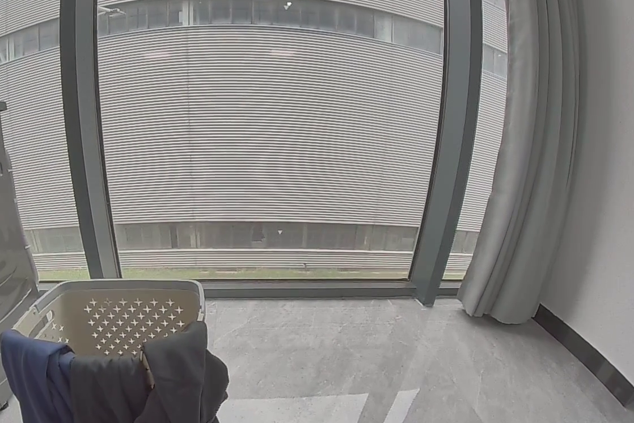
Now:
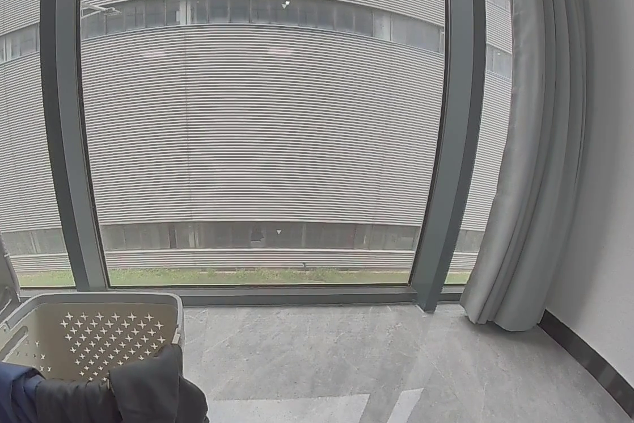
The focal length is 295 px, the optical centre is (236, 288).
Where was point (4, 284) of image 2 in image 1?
[24, 276]
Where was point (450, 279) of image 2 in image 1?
[447, 275]
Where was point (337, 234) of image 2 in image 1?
[340, 231]
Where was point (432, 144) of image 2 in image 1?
[430, 144]
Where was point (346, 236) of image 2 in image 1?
[348, 232]
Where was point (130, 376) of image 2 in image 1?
[163, 347]
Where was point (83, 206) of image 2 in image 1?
[99, 203]
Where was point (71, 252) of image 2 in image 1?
[87, 247]
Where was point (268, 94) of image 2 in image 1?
[276, 98]
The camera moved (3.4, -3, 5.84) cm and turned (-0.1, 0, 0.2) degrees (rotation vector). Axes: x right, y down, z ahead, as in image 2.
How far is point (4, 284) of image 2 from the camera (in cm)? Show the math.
Match in image 1: (24, 276)
Lens distortion: too large to triangulate
Depth ≈ 76.8 cm
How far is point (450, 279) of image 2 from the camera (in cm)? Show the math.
Match in image 1: (447, 275)
Lens distortion: too large to triangulate
Depth ≈ 123.9 cm
